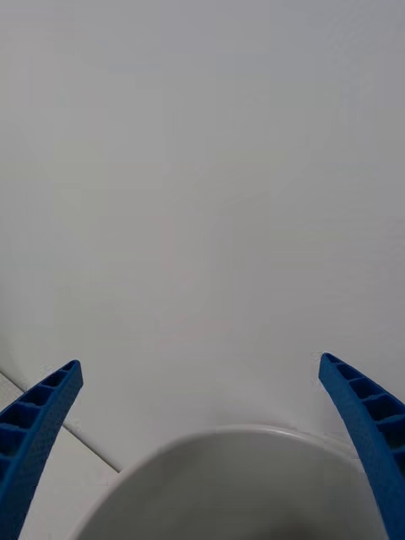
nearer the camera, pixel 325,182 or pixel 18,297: pixel 325,182
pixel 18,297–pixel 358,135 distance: 440 millimetres
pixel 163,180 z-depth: 213 millimetres
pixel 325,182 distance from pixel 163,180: 102 millimetres
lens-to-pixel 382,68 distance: 127 millimetres
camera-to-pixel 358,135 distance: 141 millimetres
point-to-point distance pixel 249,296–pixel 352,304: 60 millimetres
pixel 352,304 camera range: 170 millimetres
